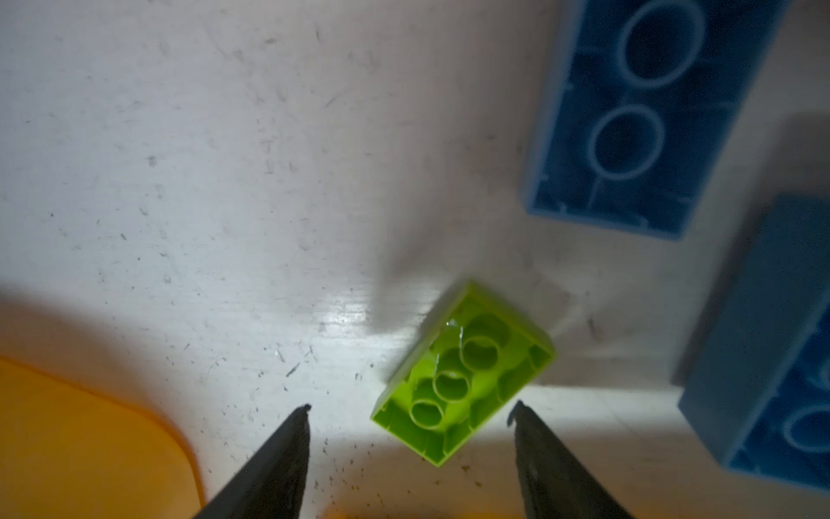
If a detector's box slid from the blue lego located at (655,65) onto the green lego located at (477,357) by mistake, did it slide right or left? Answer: left
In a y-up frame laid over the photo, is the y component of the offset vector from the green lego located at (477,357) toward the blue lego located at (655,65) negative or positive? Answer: positive
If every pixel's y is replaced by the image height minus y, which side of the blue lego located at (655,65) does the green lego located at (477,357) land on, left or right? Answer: left
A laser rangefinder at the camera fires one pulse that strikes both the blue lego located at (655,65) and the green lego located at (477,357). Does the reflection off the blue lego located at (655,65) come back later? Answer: no
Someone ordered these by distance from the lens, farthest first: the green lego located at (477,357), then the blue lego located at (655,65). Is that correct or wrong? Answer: correct
